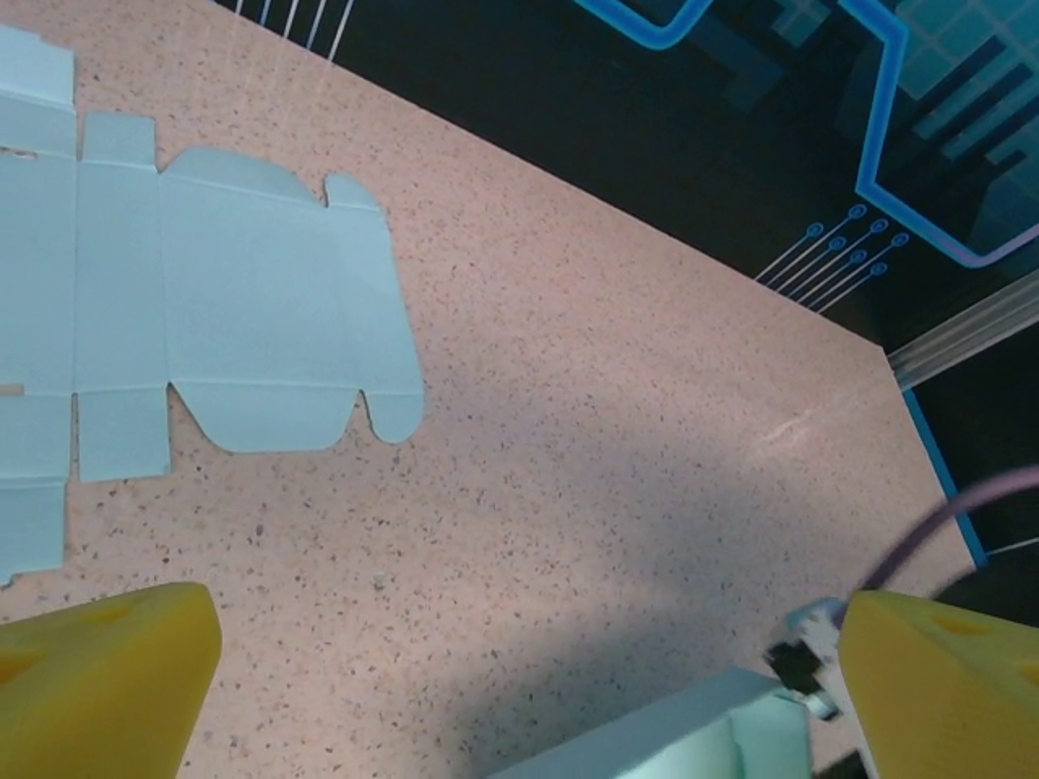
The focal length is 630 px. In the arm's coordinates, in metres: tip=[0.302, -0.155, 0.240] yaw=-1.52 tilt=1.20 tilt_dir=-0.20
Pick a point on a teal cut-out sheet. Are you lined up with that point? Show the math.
Teal cut-out sheet: pixel (203, 276)
Where the gripper would land if lowered vertically: (218, 771)
Offset right in the picture: about -0.076 m
Offset up in the picture: about 0.234 m
Picture right, in the arm's axes = (cos(yaw), sin(yaw)) = (cos(-1.52), sin(-1.52)) = (0.051, -0.999)
Picture up, in the arm's axes = (-sin(yaw), cos(yaw)) = (0.999, 0.051)
Move = offset right * picture right + offset up * picture up = -0.076 * (0.051, -0.999) + 0.234 * (0.999, 0.051) = (0.230, 0.088) m
New position = tip + move = (0.302, -0.155) + (0.230, 0.088) = (0.532, -0.067) m
Length of the move = sqrt(0.230^2 + 0.088^2) = 0.246 m
Lined up (within 0.02 m)? 0.246 >= 0.02, so no
